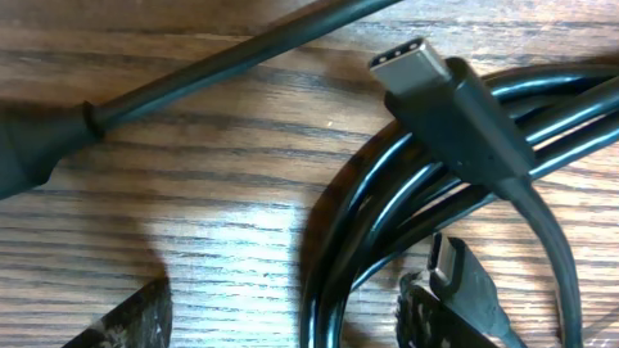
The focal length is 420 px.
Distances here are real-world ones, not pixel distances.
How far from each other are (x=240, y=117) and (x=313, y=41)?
0.063 feet

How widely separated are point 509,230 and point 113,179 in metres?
0.089

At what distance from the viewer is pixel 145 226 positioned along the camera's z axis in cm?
8.6

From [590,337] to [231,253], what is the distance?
10.8 centimetres

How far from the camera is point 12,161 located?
0.068m

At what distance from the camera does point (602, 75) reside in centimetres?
8.3

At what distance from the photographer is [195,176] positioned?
3.24 inches

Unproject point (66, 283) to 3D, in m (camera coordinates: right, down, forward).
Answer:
(-0.053, 0.024, 0.090)

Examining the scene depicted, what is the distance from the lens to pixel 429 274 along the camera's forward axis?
0.312 ft

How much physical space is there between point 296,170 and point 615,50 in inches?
2.65

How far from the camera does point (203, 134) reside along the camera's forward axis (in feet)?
0.256

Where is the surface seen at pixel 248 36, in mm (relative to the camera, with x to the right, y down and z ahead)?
(-11, -24, 71)

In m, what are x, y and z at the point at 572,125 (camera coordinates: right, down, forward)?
(0.051, -0.010, 0.082)

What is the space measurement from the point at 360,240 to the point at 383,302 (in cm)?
2.6

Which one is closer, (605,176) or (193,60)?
(193,60)

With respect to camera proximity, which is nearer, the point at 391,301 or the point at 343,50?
the point at 343,50

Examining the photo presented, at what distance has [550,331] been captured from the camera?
12.2 centimetres

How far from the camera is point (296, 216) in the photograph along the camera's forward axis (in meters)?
0.090

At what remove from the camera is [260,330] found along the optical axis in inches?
4.13

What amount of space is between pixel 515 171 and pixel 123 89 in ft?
0.232

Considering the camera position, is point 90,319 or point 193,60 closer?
point 193,60
